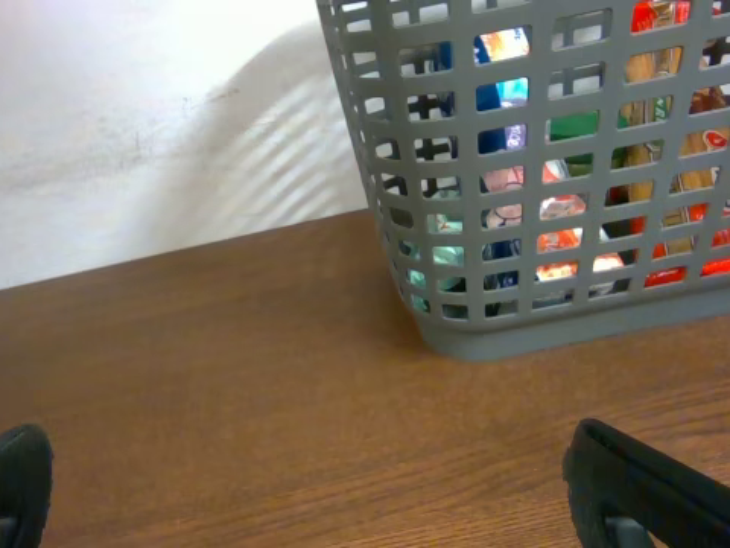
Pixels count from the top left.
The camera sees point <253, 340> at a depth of 426 millimeters.
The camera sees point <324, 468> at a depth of 301 millimeters.
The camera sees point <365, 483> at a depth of 288 millimeters.
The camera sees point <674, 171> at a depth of 282 millimeters.
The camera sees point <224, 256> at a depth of 577 millimeters.
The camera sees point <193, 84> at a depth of 528 millimeters.
